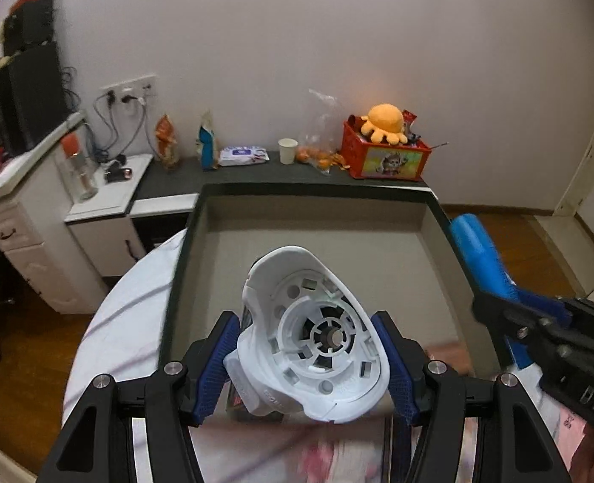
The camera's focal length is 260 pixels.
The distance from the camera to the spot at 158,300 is 234 mm.
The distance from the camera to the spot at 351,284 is 265 mm.
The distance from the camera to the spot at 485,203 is 1561 mm.
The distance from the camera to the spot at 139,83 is 748 mm.
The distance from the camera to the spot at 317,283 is 93 mm.
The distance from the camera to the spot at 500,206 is 1608 mm.
